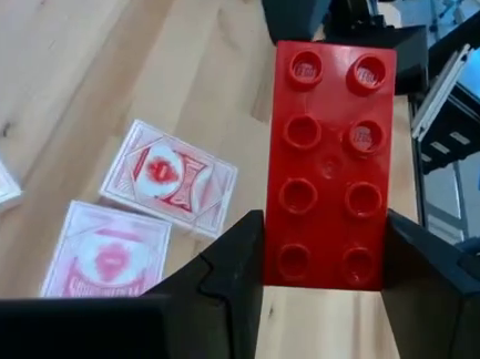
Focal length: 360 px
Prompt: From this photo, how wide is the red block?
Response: Probably around 1.2 inches.

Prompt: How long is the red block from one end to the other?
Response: Roughly 2.5 inches at its longest.

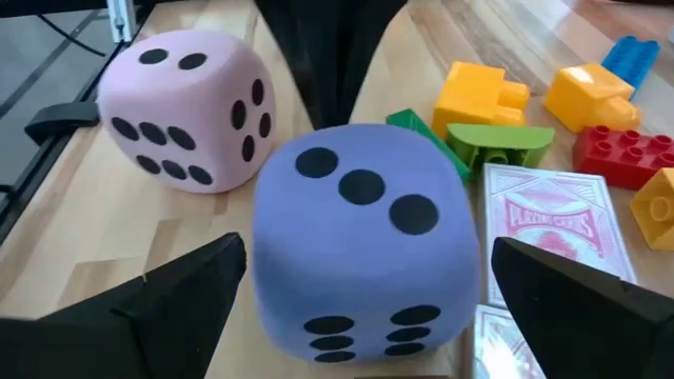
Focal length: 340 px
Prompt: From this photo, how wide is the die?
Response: Probably around 3.0 inches.

